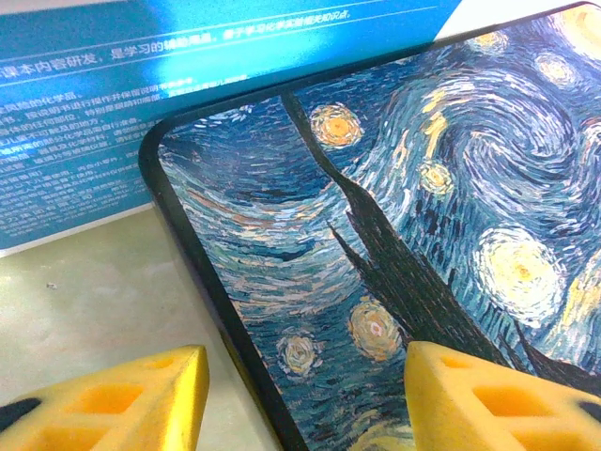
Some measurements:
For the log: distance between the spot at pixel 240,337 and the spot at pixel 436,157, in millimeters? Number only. 84
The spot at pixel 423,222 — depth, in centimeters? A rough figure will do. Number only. 11
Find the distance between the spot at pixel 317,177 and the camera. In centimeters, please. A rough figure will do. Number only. 11
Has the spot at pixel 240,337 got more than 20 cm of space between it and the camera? No.
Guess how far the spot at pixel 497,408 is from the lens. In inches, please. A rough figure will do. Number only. 3
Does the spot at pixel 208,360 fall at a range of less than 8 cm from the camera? No.
